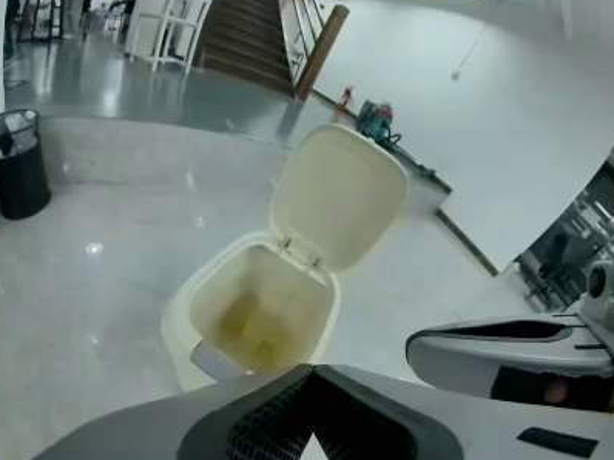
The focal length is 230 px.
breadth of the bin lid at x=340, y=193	18 cm.
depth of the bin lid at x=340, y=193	35 cm.
